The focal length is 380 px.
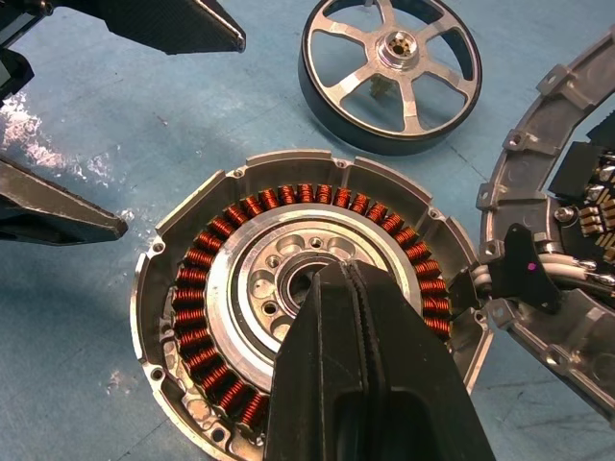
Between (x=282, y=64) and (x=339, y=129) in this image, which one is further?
(x=282, y=64)

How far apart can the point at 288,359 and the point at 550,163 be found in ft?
0.276

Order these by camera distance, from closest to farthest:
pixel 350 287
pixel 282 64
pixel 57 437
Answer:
1. pixel 350 287
2. pixel 57 437
3. pixel 282 64

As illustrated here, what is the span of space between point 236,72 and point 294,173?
9.4 cm

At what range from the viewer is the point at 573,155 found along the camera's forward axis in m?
0.095

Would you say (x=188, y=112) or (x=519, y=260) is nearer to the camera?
(x=519, y=260)

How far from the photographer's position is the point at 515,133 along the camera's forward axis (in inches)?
4.17

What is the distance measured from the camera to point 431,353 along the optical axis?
6.3 centimetres

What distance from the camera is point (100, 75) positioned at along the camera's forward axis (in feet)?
0.600

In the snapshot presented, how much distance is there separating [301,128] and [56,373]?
0.433ft

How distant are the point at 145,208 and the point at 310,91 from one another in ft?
0.272

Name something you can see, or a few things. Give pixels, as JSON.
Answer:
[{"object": "motor housing", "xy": [295, 306]}]

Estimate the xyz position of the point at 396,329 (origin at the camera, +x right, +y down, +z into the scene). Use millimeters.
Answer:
(16, 17, 67)

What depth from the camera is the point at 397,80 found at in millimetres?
161

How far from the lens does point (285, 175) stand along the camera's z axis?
126mm

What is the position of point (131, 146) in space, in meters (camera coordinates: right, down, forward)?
(-0.074, -0.037, 0.162)

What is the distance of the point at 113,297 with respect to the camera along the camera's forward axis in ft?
0.419

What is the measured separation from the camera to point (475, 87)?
166mm
